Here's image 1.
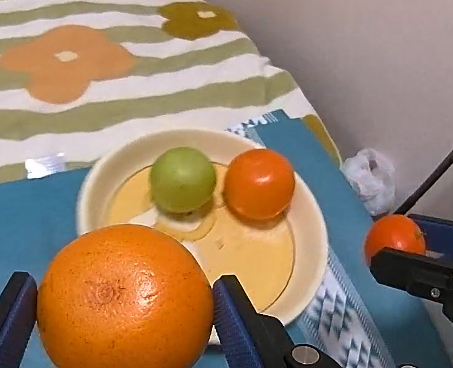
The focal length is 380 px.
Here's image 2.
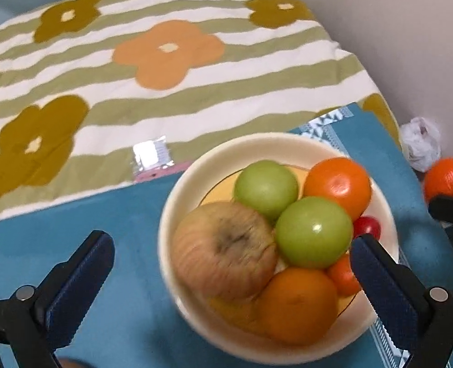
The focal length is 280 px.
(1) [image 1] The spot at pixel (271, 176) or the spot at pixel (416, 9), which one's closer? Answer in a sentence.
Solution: The spot at pixel (271, 176) is in front.
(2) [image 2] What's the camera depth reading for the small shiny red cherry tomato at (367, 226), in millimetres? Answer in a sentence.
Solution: It's 214 millimeters away.
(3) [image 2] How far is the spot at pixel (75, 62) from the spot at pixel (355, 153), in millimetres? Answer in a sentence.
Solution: It's about 689 millimeters.
